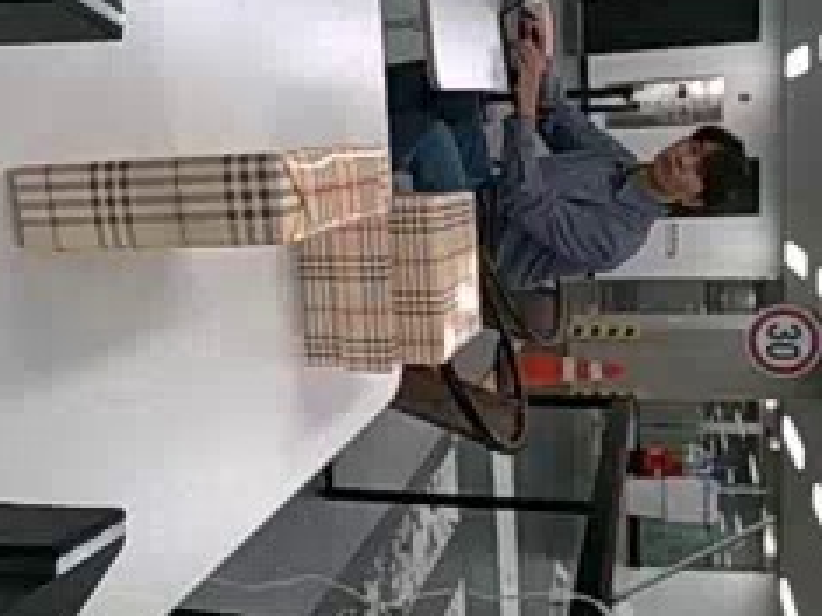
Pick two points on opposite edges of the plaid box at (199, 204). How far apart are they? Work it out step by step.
Physical size ≈ 2.9 cm
Edges: (197, 159), (202, 247)
Size in the image = sqrt((202 - 197)^2 + (247 - 159)^2) = 88 px
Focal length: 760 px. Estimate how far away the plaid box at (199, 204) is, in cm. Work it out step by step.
Depth = focal length * physical size / size in the image = 760 * 2.9 / 88 = 25.0 cm
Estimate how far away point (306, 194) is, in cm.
25.6
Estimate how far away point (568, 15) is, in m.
10.18
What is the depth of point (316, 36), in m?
0.52
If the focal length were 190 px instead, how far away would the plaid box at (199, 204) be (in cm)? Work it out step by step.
Depth = focal length * physical size / size in the image = 190 * 2.9 / 88 = 6.3 cm
